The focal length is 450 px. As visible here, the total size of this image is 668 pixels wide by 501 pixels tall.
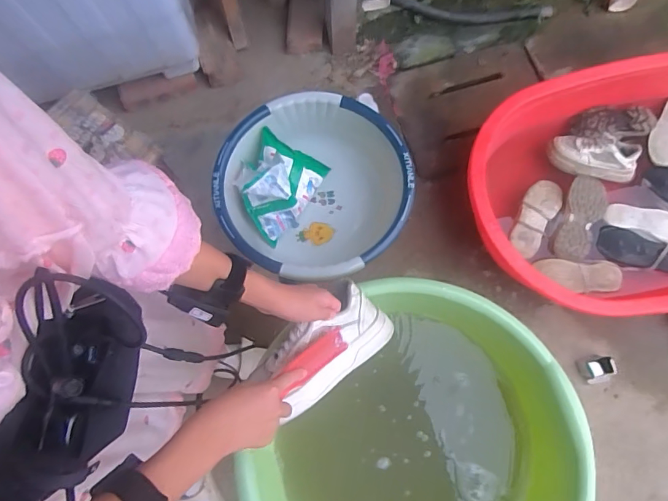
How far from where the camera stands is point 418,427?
719 mm

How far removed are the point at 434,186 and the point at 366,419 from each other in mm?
896

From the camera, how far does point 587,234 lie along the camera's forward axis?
1255 mm

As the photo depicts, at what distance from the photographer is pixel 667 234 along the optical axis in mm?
1250

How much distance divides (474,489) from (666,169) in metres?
1.113

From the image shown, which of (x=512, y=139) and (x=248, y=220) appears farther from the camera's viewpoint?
(x=512, y=139)

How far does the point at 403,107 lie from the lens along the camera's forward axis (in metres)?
1.507

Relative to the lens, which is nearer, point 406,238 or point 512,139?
point 512,139

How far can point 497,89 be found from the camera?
150.4 cm

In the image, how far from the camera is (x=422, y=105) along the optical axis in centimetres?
149.1

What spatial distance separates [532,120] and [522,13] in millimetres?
527

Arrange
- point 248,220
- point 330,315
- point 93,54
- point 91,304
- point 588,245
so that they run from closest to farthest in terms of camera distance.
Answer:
1. point 91,304
2. point 330,315
3. point 248,220
4. point 93,54
5. point 588,245

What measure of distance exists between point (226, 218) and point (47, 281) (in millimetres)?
499

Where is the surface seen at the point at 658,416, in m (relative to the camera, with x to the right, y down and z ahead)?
(0.905, 0.464, 1.259)

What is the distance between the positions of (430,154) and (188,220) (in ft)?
3.875

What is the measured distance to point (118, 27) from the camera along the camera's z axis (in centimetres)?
110.6

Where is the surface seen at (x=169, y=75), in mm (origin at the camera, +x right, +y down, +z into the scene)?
(-529, -562, 1421)

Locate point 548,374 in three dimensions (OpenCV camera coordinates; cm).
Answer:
(30.5, 17.6, 63.9)

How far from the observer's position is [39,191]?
28.2 centimetres

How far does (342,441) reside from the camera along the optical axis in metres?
0.714

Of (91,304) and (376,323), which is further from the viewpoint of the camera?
(376,323)

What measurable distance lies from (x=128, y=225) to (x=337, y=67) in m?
1.277

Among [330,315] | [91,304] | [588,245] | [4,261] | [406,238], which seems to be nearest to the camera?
[4,261]
